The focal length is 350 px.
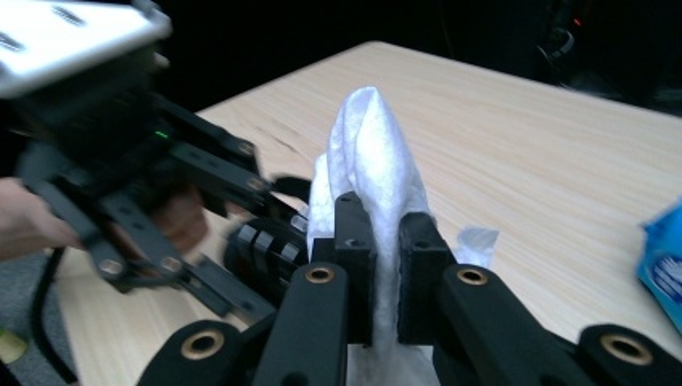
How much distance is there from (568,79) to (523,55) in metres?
0.328

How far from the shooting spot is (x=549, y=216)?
30.5cm

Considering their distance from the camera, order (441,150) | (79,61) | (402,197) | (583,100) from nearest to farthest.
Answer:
1. (402,197)
2. (79,61)
3. (441,150)
4. (583,100)

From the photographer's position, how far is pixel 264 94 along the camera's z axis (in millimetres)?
557

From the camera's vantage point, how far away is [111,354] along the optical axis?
0.248 m

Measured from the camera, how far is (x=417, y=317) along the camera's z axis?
0.252 ft

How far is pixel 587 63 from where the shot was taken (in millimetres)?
1560

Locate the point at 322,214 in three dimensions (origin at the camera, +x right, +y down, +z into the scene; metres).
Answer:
(-0.006, 0.007, 0.108)

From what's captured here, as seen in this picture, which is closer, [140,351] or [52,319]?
[140,351]

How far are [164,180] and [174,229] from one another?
0.035 m

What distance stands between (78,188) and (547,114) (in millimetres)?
472

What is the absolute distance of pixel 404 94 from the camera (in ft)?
1.663

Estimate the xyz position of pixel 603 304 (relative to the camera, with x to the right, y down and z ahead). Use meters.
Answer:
(0.182, 0.077, 0.240)

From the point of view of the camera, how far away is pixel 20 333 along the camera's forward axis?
1078mm

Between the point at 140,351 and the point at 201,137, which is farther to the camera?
the point at 140,351

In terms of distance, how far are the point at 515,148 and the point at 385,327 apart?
361 mm

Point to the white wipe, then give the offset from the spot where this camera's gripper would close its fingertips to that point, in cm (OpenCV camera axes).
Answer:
(370,171), offset (-0.1, -1.2, -1.9)

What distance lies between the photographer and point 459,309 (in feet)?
0.195
